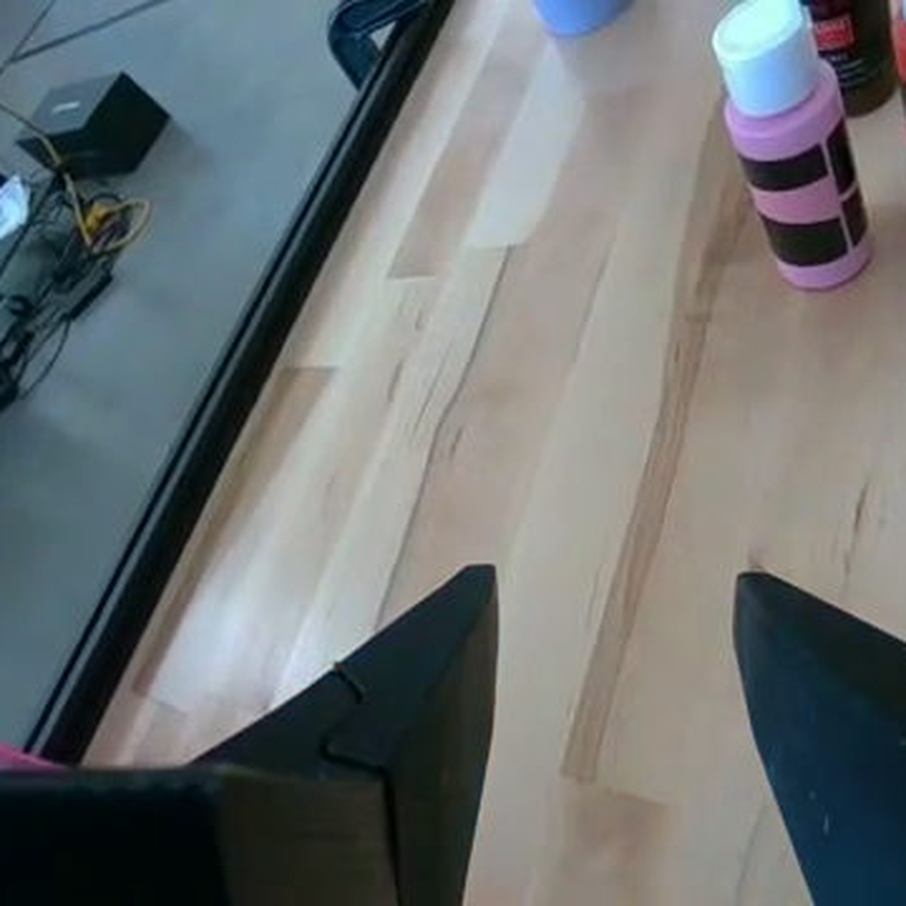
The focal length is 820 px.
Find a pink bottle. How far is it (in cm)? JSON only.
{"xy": [783, 101], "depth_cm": 23.2}
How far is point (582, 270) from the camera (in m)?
0.356
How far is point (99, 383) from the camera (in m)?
2.261
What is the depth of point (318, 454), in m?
0.379
